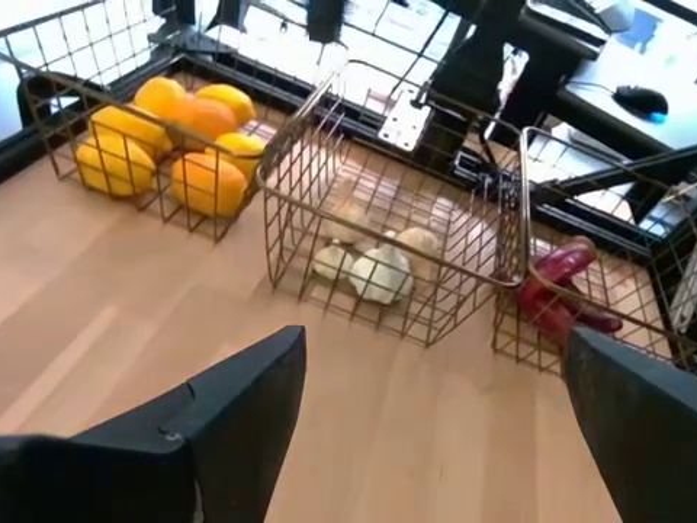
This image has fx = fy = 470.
Q1. Is the yellow lemon at (115, 161) more than 0.03 m wide, edge to edge? (yes/no)
A1. yes

Q2. How far does the camera sit from the yellow lemon at (115, 161)?
A2. 0.416 m

